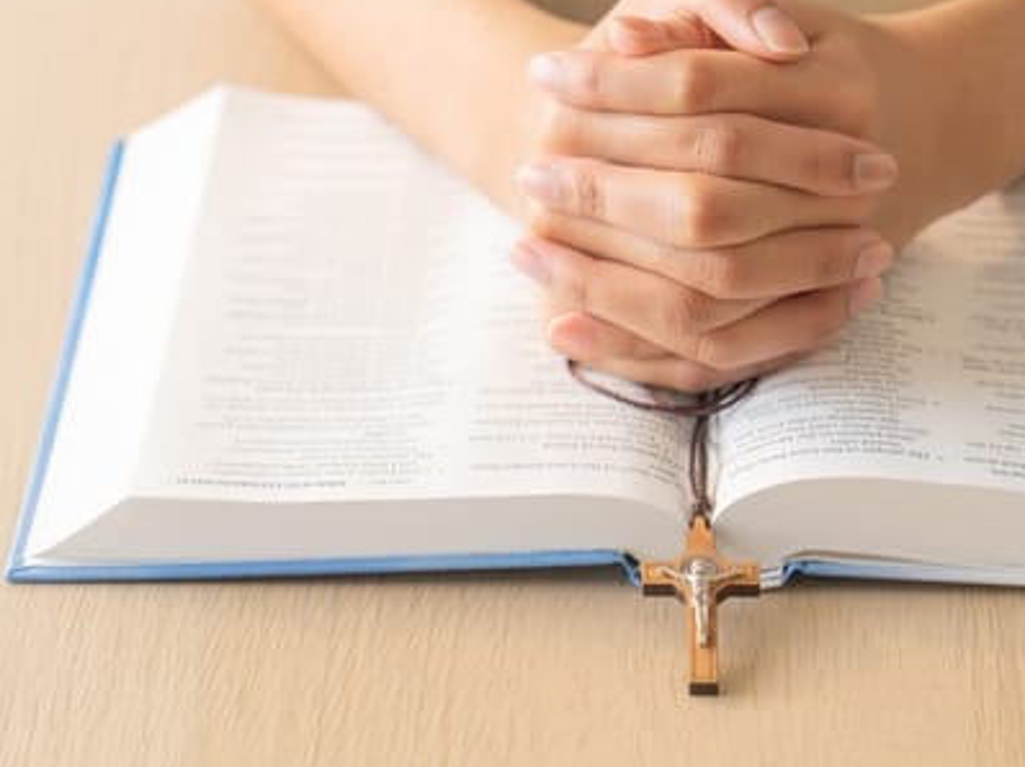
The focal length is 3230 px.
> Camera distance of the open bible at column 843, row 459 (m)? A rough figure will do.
0.75 meters
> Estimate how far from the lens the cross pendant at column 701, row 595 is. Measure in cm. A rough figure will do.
75 centimeters
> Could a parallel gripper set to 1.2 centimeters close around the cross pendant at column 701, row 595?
no
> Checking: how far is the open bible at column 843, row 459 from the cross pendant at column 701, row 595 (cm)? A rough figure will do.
5 centimeters
